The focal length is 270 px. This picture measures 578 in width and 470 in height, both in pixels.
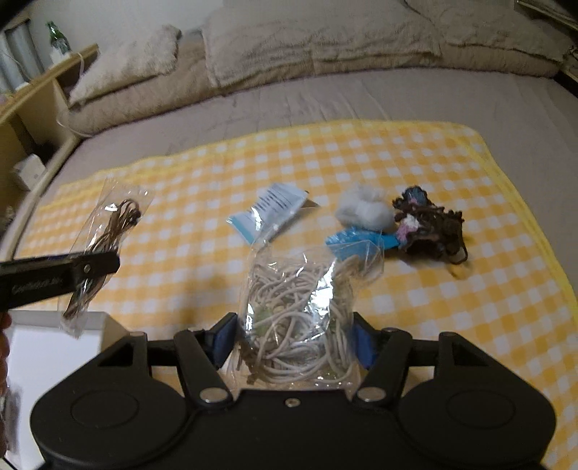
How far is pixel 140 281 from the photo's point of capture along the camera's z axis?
1.017 feet

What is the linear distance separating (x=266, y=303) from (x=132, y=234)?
33.8 centimetres

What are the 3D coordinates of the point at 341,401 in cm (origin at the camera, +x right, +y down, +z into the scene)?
(1.0, 3.4, 5.4)

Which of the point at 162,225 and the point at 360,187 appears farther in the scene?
the point at 162,225

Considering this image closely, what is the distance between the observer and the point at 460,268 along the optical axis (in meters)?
0.257

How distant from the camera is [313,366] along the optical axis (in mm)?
112

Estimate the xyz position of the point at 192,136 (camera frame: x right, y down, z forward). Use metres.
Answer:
(-0.217, -0.240, 0.500)

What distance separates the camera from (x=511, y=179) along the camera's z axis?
31.8cm

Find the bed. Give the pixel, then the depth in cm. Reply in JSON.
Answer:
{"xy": [325, 98], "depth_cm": 51.0}

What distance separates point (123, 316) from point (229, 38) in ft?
2.354

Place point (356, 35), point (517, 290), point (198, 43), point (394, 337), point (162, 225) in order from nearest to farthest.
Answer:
point (394, 337)
point (517, 290)
point (162, 225)
point (356, 35)
point (198, 43)

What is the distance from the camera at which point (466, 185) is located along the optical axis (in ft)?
1.063

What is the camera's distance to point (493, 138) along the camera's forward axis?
37.7cm

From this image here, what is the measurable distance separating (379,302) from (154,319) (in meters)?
0.248

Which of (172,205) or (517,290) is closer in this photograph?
(517,290)

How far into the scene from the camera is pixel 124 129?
59.2 cm

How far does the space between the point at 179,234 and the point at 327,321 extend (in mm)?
292

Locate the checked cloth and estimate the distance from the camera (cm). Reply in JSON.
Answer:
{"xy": [452, 307], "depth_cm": 23.2}

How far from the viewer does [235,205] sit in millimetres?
358
